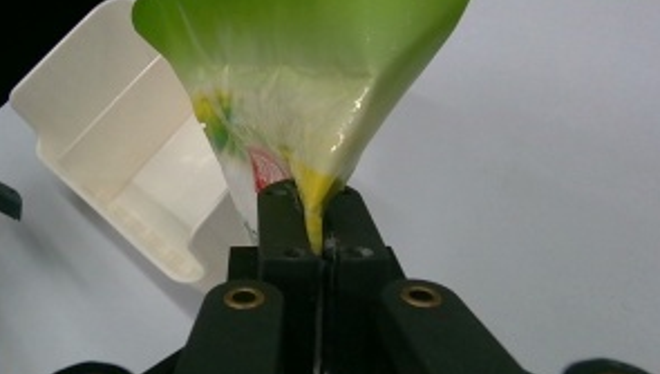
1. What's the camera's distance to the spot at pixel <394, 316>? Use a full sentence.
From the viewpoint of this photo, the spot at pixel <394, 316> is 2.7 in away.
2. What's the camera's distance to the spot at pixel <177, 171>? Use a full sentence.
From the viewpoint of this photo, the spot at pixel <177, 171> is 15.4 in away.
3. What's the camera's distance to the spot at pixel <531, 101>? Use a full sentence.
From the viewpoint of this photo, the spot at pixel <531, 101> is 13.1 in away.
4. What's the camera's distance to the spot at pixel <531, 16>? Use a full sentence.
From the viewpoint of this photo, the spot at pixel <531, 16> is 14.6 in away.
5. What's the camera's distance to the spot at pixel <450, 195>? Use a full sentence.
From the viewpoint of this photo, the spot at pixel <450, 195> is 12.2 in away.
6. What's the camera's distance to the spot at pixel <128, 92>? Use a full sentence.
From the viewpoint of this photo, the spot at pixel <128, 92> is 14.1 in away.
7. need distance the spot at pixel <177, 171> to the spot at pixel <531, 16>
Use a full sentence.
The straight-line distance between the spot at pixel <177, 171> and the spot at pixel <531, 16> is 11.5 in.
